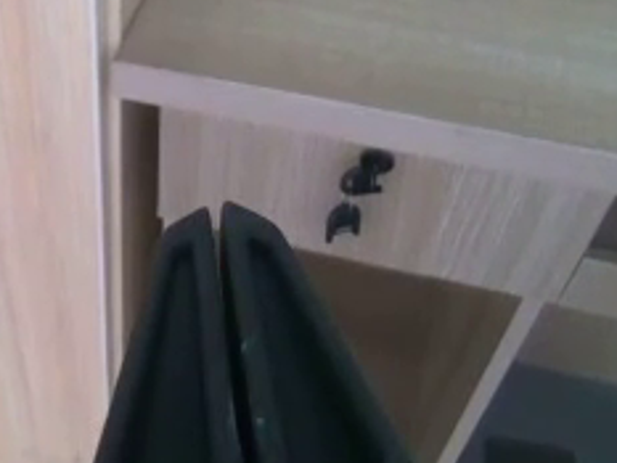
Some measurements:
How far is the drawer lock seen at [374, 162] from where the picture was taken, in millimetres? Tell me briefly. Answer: The depth of the drawer lock seen at [374, 162] is 550 millimetres.
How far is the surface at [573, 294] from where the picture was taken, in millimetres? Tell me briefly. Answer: The depth of the surface at [573, 294] is 618 millimetres.
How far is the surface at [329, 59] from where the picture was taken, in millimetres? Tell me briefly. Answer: The depth of the surface at [329, 59] is 541 millimetres.
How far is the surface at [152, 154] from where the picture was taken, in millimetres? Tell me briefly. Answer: The depth of the surface at [152, 154] is 621 millimetres.
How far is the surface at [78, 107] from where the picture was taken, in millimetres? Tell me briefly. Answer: The depth of the surface at [78, 107] is 530 millimetres.
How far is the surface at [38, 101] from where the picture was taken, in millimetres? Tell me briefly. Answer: The depth of the surface at [38, 101] is 531 millimetres.
